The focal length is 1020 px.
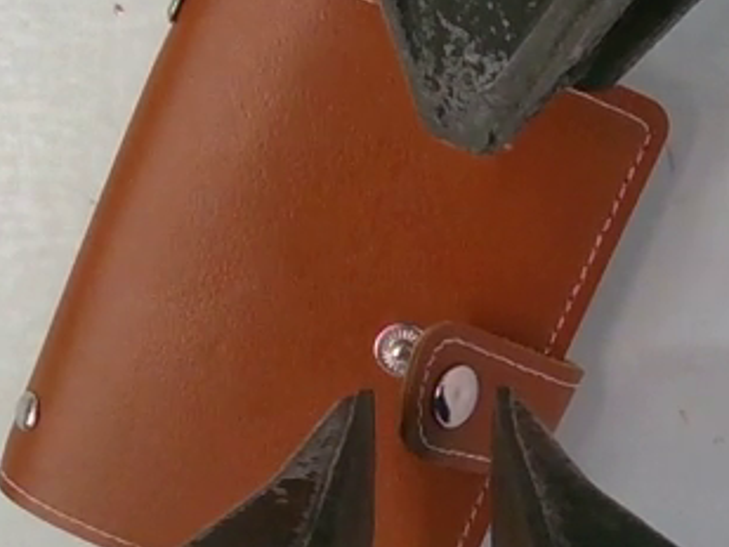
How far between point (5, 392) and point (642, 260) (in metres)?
0.117

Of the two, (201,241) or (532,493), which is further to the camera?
(201,241)

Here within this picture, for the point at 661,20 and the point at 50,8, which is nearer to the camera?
the point at 661,20

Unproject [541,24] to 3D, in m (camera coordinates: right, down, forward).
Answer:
(0.018, -0.025, 0.100)

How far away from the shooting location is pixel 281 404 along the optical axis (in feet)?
0.547

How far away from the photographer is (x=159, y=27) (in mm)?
172

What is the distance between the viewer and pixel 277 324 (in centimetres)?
16.4

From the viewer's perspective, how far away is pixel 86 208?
7.04 inches

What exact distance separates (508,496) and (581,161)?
0.065 meters

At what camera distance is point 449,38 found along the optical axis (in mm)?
116

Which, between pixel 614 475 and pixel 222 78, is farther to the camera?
pixel 614 475

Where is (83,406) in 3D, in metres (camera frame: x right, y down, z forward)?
(-0.046, 0.022, 0.169)

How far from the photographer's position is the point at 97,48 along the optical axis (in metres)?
0.173

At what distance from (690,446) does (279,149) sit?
0.313 feet

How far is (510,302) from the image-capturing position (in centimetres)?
16.3

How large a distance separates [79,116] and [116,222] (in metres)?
0.024

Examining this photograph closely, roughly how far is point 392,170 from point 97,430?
2.54 inches

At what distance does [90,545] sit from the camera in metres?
0.193

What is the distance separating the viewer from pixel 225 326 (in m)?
0.164

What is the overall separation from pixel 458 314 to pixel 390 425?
2.2 cm

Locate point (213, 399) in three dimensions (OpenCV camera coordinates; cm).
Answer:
(-2.4, 2.1, 16.7)

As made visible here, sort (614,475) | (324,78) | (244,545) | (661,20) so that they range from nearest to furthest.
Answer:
(244,545) < (661,20) < (324,78) < (614,475)

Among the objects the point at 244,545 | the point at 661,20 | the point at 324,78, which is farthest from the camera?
the point at 324,78
